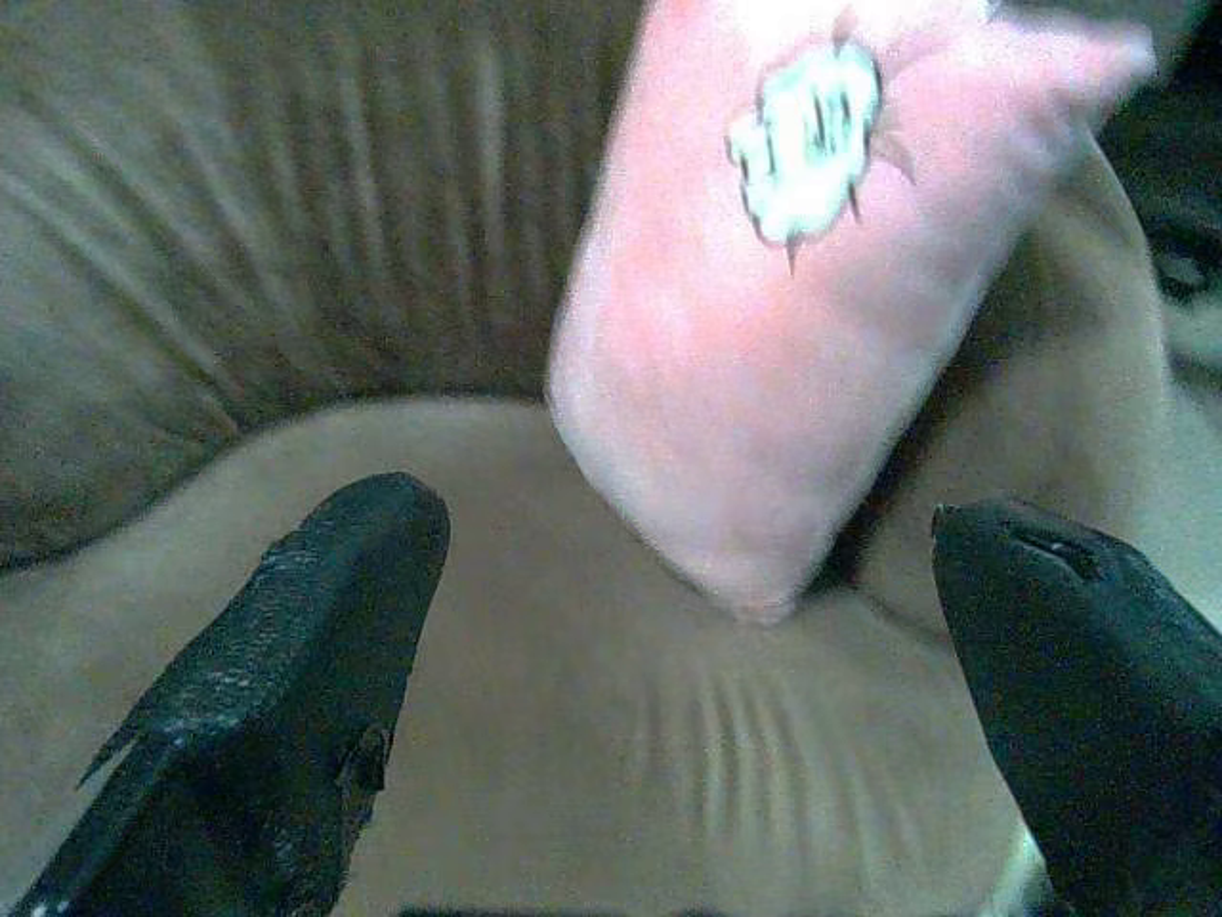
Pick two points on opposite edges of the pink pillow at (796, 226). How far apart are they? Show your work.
Actual size ≈ 23.2 cm
Edges: (621, 109), (960, 336)
Apparent size = √((960 − 621)² + (336 − 109)²) = 408 px
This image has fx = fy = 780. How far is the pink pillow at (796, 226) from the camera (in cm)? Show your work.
Distance from the camera = focal length × actual size / apparent size = 780 × 23.2 / 408 = 44.4 cm
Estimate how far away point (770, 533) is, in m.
0.492
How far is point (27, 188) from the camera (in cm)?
48.1
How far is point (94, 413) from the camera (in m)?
0.540
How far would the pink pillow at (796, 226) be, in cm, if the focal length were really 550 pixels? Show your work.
Distance from the camera = focal length × actual size / apparent size = 550 × 23.2 / 408 = 31.3 cm
